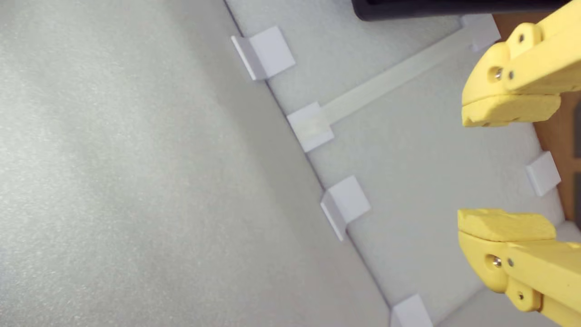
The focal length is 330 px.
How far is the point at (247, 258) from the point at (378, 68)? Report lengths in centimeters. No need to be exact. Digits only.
42

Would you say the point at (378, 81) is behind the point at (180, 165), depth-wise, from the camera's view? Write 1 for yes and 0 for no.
1

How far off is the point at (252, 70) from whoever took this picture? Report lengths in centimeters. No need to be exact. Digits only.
54

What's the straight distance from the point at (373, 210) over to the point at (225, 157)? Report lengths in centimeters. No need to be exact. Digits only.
33

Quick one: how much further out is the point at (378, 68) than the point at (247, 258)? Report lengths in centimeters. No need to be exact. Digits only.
22

